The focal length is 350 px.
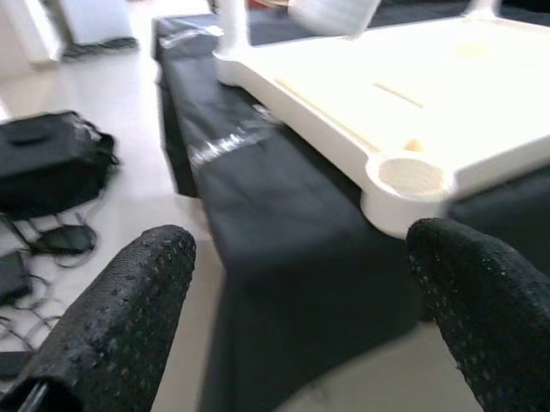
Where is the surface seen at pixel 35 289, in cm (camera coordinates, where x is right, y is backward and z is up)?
(-78.3, -111.3, -27.1)

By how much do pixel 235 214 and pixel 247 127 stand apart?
0.453ft

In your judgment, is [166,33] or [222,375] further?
[166,33]

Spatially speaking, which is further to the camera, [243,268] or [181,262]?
[243,268]

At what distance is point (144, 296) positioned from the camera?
69mm

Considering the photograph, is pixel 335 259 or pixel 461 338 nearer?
pixel 461 338

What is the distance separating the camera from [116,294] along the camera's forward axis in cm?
6.5

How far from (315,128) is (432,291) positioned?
25.1cm

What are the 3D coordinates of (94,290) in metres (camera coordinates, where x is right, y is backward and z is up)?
(-0.035, -0.066, -0.016)

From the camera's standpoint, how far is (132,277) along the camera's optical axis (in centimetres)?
7.0

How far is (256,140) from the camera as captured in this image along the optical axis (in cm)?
34.4

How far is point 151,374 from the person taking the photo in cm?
6.9

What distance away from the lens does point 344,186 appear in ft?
0.930

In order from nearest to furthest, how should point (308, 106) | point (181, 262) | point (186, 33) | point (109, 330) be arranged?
1. point (109, 330)
2. point (181, 262)
3. point (308, 106)
4. point (186, 33)

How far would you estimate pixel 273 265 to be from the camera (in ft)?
0.728

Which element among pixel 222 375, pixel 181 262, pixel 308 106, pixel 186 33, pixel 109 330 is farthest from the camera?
pixel 186 33

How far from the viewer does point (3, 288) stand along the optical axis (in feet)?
3.443

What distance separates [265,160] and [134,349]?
10.34 inches

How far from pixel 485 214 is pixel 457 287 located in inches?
7.98

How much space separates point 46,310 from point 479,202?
1207 mm

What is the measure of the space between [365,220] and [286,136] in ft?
0.448

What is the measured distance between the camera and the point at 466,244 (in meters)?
0.079

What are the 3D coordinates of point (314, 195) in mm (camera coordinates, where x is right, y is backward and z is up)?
(29, -276, 8)
